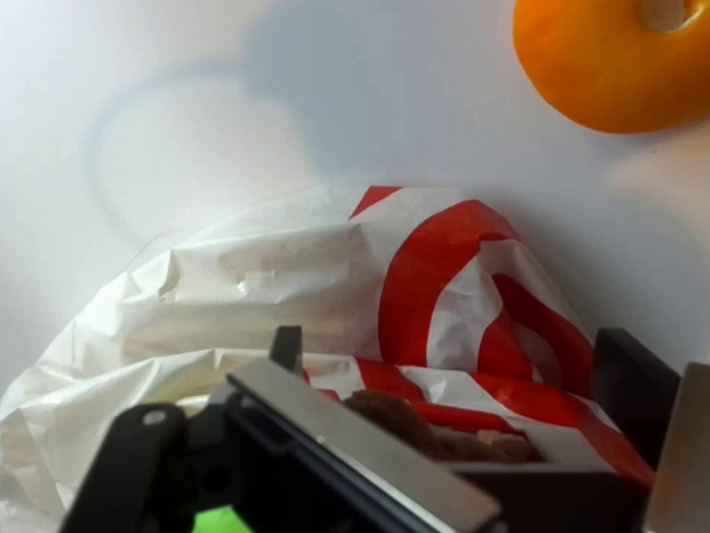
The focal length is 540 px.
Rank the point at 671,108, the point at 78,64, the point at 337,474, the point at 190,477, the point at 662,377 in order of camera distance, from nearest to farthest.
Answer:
1. the point at 337,474
2. the point at 190,477
3. the point at 662,377
4. the point at 671,108
5. the point at 78,64

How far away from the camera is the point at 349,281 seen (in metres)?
0.209

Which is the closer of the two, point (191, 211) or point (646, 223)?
point (646, 223)

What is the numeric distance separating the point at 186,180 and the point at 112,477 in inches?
7.67

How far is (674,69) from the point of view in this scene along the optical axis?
0.501ft

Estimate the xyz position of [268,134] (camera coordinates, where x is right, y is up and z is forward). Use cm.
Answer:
(-3.9, 5.9, 24.2)

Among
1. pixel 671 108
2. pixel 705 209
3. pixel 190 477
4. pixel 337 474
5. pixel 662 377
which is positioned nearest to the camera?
pixel 337 474

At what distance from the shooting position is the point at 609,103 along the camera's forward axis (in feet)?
0.528

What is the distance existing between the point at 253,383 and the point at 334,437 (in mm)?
27

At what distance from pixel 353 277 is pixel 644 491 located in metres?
0.132

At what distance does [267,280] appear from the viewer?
0.706 feet

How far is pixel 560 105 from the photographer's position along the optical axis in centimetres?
16.9

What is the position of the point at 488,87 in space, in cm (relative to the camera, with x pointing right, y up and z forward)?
(5.2, 7.0, 21.4)

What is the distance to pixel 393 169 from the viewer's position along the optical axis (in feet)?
0.763

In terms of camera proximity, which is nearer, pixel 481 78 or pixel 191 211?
pixel 481 78

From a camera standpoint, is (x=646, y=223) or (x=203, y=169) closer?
(x=646, y=223)

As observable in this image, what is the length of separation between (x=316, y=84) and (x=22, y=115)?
0.157 metres

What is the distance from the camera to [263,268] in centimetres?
21.5

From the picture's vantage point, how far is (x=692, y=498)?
3.08 inches

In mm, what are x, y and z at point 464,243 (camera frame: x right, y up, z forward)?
(38, 8, 188)

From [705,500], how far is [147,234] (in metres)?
0.255

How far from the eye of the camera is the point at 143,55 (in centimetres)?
24.5

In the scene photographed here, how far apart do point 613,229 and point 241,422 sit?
175 millimetres
